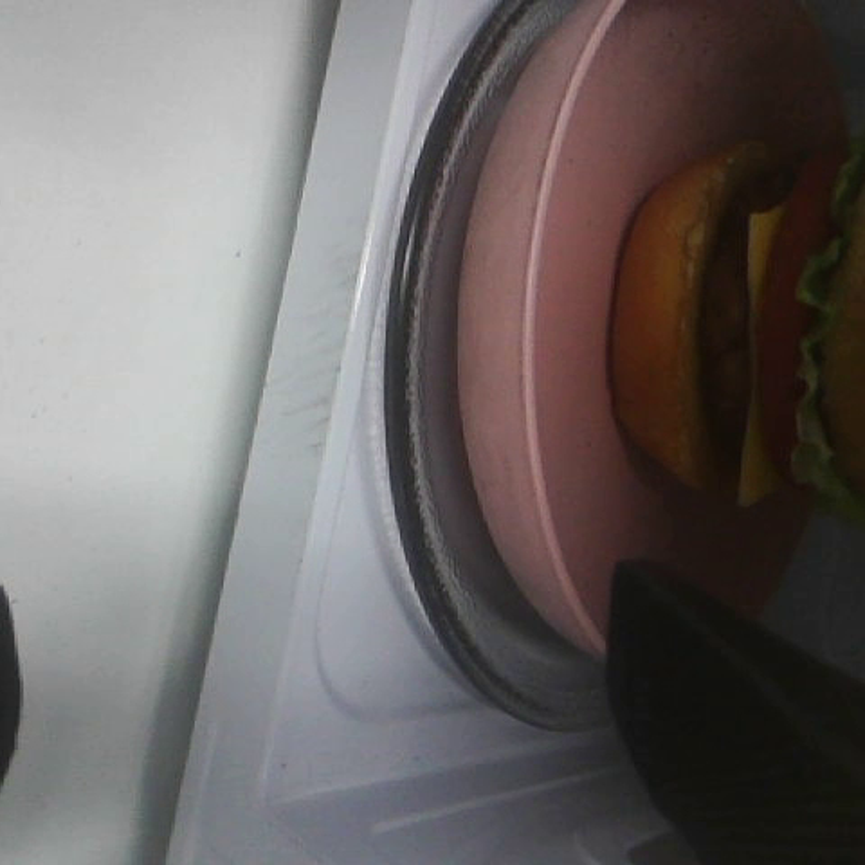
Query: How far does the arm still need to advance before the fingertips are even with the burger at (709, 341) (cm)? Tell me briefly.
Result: The axial distance from the jaws to the burger at (709, 341) is 13.0 cm.
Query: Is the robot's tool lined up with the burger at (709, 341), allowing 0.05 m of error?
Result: no
